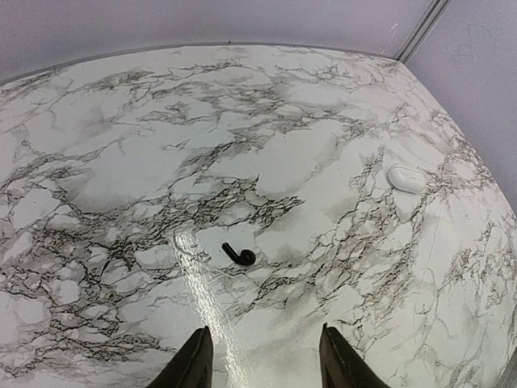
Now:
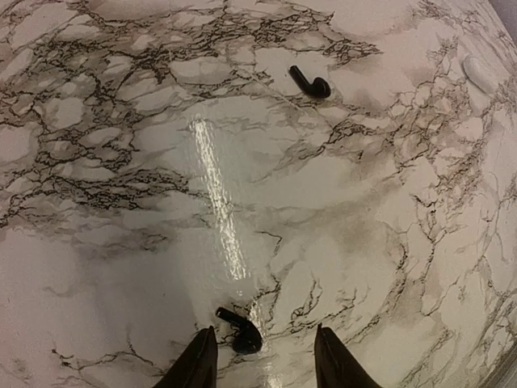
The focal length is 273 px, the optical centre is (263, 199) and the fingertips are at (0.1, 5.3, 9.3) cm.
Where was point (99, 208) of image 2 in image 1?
[102, 361]
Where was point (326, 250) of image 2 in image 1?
[264, 376]
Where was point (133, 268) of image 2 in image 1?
out of view
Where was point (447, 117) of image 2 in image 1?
[371, 238]
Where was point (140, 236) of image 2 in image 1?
[132, 378]
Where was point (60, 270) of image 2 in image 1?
out of view
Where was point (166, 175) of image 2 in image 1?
[143, 338]
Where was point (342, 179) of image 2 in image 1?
[271, 324]
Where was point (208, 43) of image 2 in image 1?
[159, 232]
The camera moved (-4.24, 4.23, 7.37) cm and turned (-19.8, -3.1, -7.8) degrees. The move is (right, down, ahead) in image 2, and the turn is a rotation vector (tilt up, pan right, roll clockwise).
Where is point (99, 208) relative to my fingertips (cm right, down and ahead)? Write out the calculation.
In image 1: (102, 361)
Lens distortion: too large to triangulate
Estimated depth ≈ 13.3 cm
Right of the camera ≈ -9.1 cm
Down from the camera ≈ 0.5 cm
From the fingertips = (right, down, depth) − fingertips = (-9.1, 0.5, 13.3) − (0.1, 5.3, 9.3) = (-9.2, -4.8, 4.0) cm
Between the fingers? no
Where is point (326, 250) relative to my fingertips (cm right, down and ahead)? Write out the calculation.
In image 1: (264, 376)
Lens distortion: too large to triangulate
Estimated depth ≈ 16.6 cm
Right of the camera ≈ 4.0 cm
Down from the camera ≈ 3.2 cm
From the fingertips = (right, down, depth) − fingertips = (4.0, 3.2, 16.6) − (0.1, 5.3, 9.3) = (3.9, -2.1, 7.3) cm
Between the fingers? no
